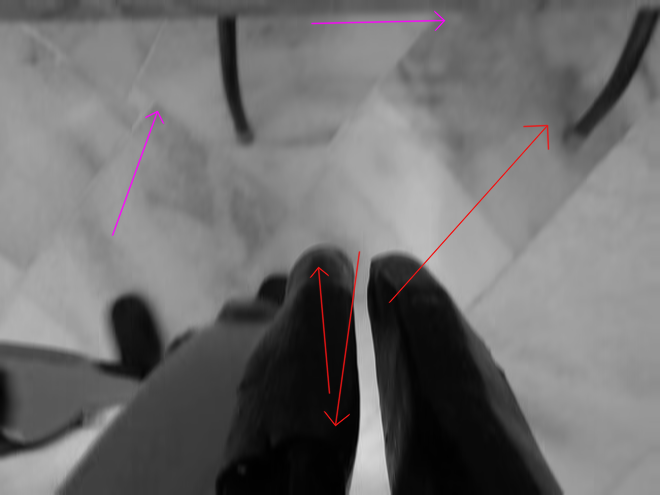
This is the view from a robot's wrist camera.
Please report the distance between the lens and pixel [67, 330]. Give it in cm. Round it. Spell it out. sixty-three centimetres
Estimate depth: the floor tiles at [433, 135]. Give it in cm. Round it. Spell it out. fifty-nine centimetres
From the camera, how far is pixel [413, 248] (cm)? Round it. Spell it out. sixty centimetres
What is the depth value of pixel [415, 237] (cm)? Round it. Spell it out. sixty centimetres
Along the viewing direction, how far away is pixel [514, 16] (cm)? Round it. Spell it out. fifty-eight centimetres
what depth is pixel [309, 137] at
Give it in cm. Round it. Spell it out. sixty centimetres
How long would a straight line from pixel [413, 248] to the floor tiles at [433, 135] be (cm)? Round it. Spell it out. sixteen centimetres
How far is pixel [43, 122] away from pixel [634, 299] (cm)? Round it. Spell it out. ninety centimetres
